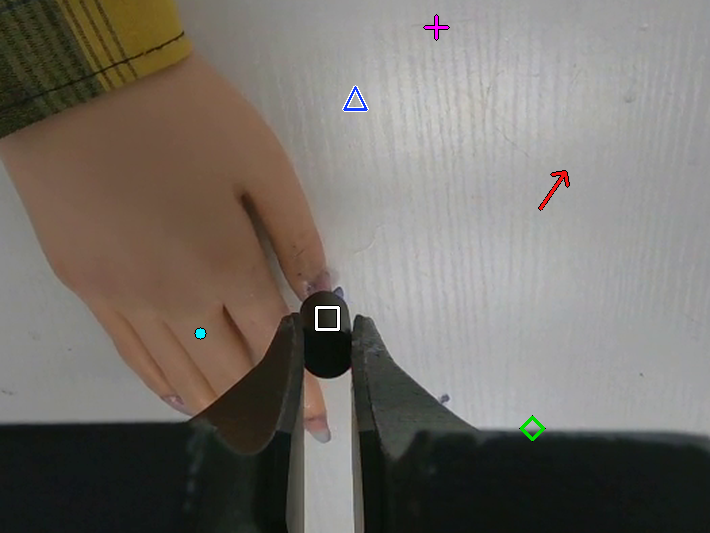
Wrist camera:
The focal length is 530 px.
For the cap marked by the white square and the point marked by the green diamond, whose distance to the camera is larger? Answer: the point marked by the green diamond
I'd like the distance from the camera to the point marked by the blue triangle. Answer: 7.1 inches
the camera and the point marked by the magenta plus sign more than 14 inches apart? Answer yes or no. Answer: no
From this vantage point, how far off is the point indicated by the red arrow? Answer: 7.8 inches
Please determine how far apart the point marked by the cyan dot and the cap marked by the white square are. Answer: 2.2 inches
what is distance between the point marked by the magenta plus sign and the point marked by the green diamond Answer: 6.9 inches
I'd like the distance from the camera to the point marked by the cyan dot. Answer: 7.1 inches
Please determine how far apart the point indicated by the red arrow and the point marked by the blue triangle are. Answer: 3.3 inches
